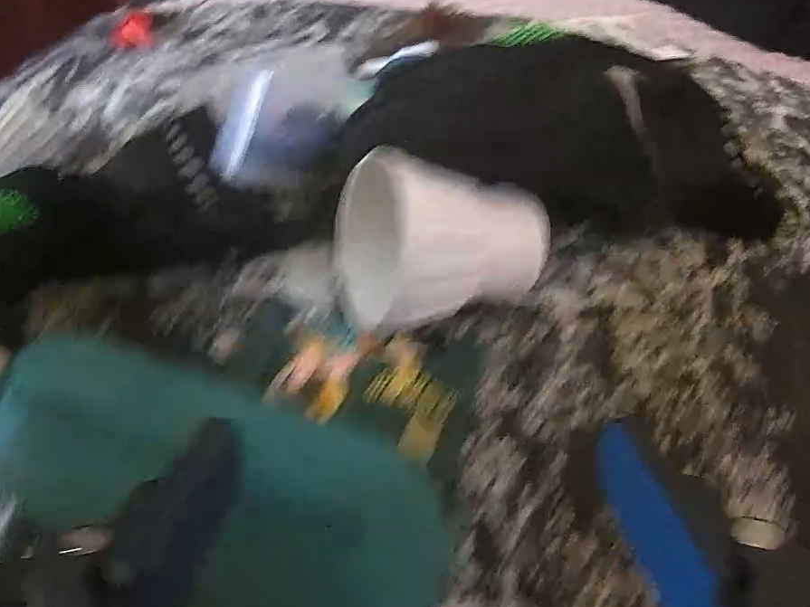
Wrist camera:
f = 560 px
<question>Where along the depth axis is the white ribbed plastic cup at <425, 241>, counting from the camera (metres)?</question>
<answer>around 0.178 metres</answer>
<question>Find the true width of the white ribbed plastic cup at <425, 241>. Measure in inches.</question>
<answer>around 3.0 inches</answer>
